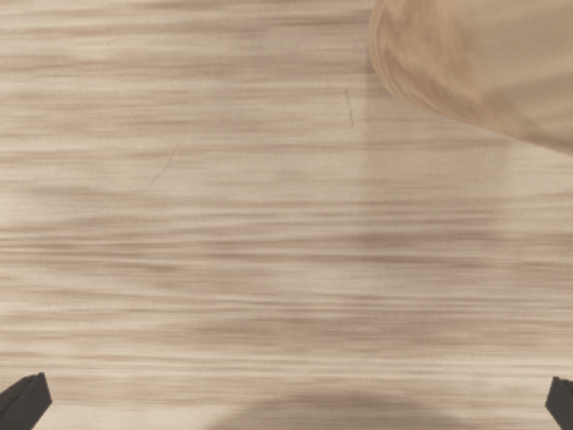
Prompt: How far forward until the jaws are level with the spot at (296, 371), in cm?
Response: 3.6 centimetres

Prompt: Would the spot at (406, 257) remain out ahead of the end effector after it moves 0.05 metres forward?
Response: no

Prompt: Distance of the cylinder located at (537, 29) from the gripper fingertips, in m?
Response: 0.075 metres

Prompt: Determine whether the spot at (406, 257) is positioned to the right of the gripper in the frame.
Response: yes

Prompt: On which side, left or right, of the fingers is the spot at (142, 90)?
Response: left

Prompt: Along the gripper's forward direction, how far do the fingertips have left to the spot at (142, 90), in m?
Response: 0.039 metres

